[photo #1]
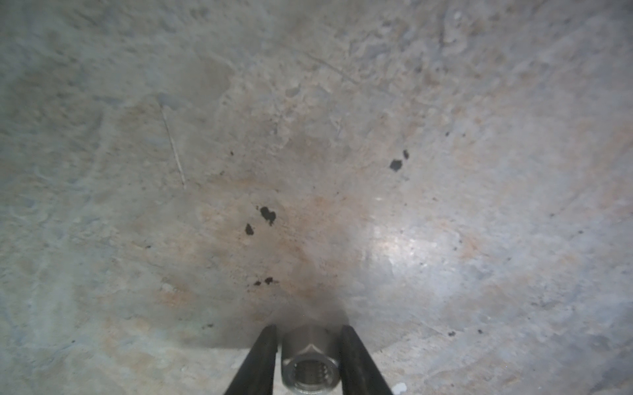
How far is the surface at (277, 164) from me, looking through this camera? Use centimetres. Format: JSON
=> {"result_cm": 7.4}
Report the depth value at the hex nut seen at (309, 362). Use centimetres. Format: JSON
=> {"result_cm": 9.1}
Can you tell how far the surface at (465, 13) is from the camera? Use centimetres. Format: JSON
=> {"result_cm": 6.1}
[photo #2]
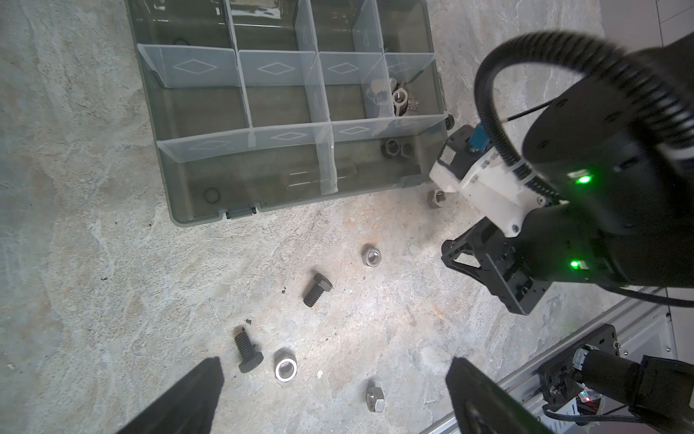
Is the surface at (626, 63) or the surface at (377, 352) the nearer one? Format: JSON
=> {"result": "surface at (626, 63)"}
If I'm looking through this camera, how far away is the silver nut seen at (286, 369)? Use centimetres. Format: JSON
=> {"result_cm": 27.4}
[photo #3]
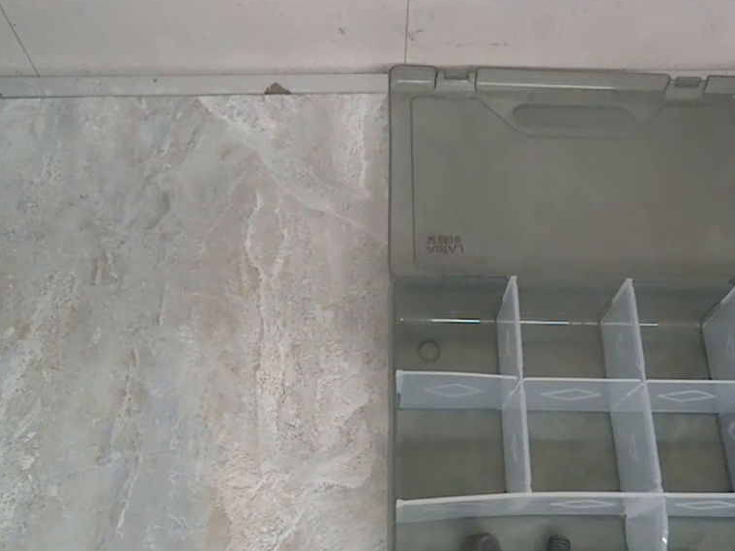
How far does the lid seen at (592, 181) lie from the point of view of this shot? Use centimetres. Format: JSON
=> {"result_cm": 50.5}
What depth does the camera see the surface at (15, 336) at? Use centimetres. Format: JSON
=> {"result_cm": 44.7}
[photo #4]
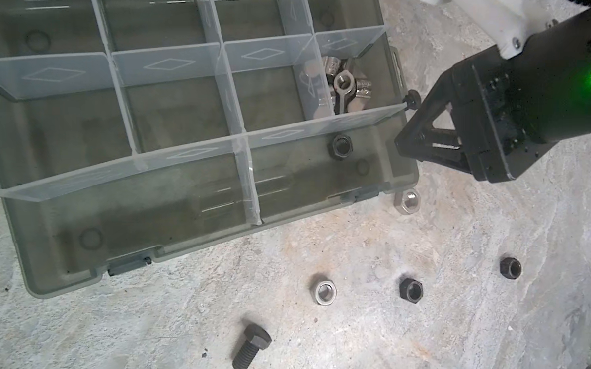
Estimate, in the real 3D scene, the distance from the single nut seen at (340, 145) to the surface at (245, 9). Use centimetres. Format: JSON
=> {"result_cm": 14.4}
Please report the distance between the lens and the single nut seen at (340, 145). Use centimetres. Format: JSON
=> {"result_cm": 32.9}
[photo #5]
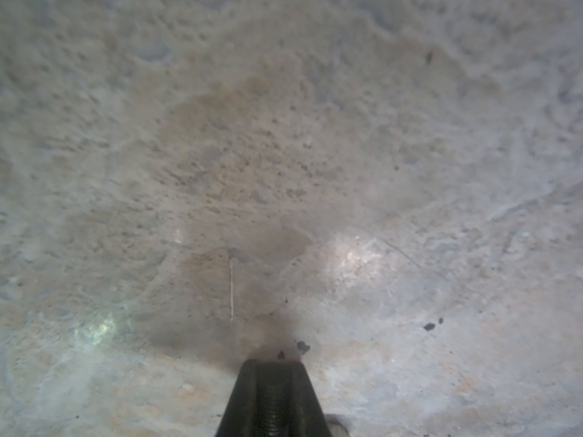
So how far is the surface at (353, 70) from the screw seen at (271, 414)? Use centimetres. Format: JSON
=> {"result_cm": 9.2}
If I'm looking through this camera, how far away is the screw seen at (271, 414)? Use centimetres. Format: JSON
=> {"result_cm": 7.4}
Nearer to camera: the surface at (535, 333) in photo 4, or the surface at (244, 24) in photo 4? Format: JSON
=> {"result": "surface at (244, 24) in photo 4"}
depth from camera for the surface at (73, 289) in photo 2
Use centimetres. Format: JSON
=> {"result_cm": 21.5}
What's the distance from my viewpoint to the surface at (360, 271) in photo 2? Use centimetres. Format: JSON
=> {"result_cm": 30.5}
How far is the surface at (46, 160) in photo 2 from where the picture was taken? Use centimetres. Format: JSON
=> {"result_cm": 21.1}
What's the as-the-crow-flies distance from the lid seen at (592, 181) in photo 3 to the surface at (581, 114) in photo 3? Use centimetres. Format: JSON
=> {"result_cm": 6.3}
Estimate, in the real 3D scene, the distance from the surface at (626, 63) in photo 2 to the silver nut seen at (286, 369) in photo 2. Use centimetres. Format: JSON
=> {"result_cm": 31.5}
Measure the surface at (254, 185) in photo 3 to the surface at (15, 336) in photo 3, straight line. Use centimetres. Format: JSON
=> {"result_cm": 19.0}
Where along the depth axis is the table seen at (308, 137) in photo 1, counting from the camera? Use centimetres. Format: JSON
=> {"result_cm": 7.1}
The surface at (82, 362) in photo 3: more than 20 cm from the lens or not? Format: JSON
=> {"result": true}
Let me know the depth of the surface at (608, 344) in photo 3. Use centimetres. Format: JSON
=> {"result_cm": 42.6}
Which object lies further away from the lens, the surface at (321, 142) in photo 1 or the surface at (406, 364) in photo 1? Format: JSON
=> {"result": "surface at (406, 364) in photo 1"}
